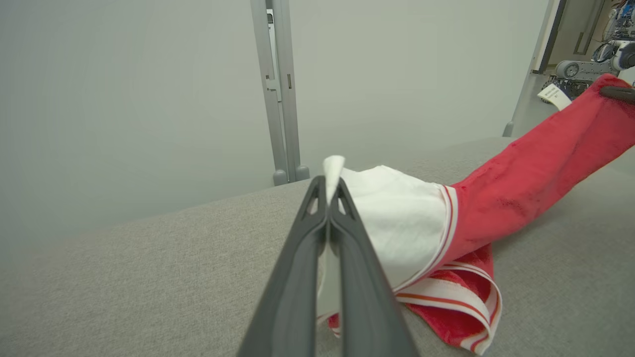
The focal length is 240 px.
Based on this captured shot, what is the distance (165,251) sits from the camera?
284 mm

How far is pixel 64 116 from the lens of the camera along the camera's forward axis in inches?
18.55

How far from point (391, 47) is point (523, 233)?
0.569 meters

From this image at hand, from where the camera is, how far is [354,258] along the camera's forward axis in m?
0.066

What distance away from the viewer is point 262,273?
247mm

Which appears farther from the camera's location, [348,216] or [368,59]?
[368,59]

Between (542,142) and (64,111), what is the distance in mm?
786

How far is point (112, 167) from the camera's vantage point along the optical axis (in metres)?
0.548

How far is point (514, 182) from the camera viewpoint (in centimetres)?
21.6

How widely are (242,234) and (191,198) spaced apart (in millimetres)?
430

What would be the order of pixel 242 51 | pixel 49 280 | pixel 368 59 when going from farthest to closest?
pixel 368 59 > pixel 242 51 > pixel 49 280

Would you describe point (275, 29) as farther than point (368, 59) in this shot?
No

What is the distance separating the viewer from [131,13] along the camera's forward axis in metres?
0.441

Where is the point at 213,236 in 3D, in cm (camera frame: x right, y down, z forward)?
(-12.9, 8.3, 30.2)

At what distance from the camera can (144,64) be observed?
48.5 centimetres

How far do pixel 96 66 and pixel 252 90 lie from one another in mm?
307

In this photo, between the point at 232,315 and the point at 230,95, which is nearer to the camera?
the point at 232,315

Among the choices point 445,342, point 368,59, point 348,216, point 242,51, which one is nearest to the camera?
point 348,216

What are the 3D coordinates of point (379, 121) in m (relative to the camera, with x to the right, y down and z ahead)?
(0.196, -0.156, 0.761)

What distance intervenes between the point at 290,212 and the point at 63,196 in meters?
0.588

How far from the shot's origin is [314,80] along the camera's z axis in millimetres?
631

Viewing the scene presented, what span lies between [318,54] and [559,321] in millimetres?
623

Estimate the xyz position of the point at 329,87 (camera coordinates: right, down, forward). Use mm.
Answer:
(35, -226, 652)
